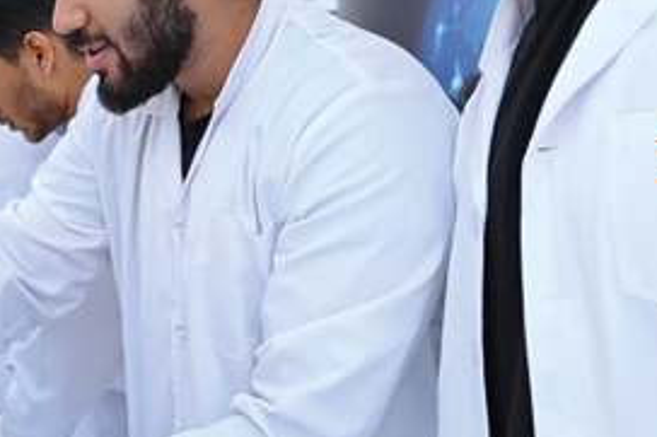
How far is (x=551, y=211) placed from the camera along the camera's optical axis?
996 mm

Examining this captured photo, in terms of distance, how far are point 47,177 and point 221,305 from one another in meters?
0.47

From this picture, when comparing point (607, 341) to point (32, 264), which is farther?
point (32, 264)

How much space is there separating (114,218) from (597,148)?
2.54 feet

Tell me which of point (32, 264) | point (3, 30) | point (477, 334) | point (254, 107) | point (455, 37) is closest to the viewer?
point (477, 334)

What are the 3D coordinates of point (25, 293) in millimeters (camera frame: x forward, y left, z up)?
(1654, 373, -92)

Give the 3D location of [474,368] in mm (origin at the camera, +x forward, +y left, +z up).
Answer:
(1099, -119, -122)

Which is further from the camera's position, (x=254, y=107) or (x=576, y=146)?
(x=254, y=107)

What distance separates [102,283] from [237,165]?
17.4 inches

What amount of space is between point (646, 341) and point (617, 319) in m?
0.03

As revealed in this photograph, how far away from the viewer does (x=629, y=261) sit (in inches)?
36.2

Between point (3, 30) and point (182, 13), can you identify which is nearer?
point (182, 13)

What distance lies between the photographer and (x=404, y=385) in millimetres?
1328

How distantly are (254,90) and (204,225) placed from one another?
0.15m

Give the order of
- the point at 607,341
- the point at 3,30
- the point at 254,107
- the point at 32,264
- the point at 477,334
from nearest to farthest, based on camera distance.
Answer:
the point at 607,341 < the point at 477,334 < the point at 254,107 < the point at 32,264 < the point at 3,30

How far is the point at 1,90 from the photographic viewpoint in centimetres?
226

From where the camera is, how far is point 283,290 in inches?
48.3

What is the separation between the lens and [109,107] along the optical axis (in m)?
1.50

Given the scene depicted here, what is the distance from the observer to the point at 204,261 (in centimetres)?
135

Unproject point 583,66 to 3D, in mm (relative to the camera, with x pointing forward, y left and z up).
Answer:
(986, -189, 113)

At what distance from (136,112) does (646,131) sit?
0.80 metres

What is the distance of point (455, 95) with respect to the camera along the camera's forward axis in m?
3.30

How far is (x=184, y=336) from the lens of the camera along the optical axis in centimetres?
137
